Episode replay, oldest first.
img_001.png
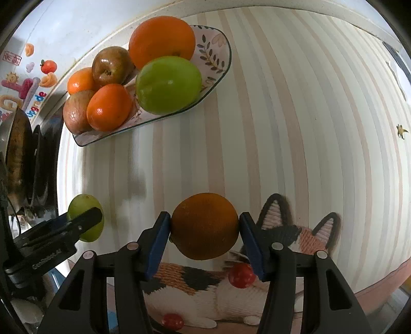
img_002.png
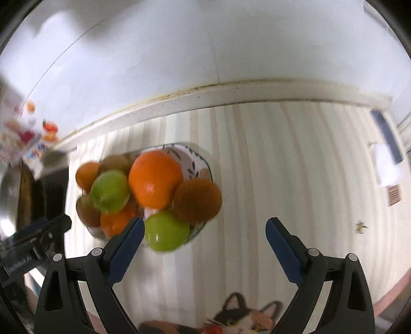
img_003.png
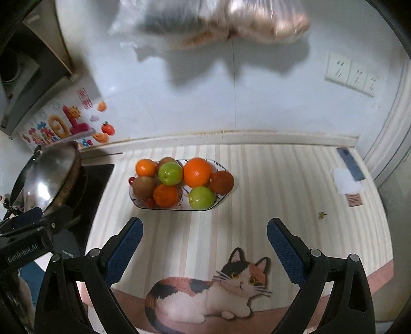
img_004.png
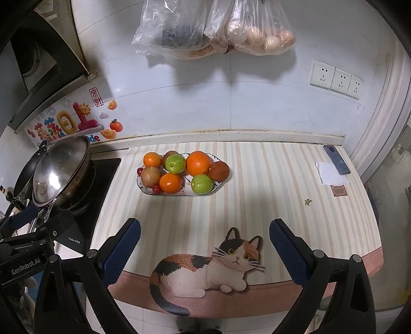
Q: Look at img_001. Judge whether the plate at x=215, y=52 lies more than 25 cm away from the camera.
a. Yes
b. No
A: b
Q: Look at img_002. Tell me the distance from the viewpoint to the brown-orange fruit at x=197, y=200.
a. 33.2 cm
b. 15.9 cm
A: b
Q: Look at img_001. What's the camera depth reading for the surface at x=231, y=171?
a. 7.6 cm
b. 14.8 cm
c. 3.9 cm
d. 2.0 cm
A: b
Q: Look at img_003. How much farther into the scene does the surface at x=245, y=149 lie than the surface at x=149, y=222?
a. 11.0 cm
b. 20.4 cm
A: a
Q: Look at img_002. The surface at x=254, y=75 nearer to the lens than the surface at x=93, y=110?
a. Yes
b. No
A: a
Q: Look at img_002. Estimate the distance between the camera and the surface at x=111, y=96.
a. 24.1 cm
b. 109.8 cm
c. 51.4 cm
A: a
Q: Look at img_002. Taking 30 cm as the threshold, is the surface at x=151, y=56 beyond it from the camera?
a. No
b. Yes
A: a
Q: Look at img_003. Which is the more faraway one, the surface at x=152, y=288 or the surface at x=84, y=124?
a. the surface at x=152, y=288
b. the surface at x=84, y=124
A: b
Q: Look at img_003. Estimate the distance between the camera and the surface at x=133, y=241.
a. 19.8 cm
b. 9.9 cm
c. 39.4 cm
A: b
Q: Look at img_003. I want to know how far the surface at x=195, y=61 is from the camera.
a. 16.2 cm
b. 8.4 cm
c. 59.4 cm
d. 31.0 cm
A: d
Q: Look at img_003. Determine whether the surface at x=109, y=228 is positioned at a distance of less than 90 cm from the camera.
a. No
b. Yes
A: b
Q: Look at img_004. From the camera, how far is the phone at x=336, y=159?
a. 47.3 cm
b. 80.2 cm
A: a
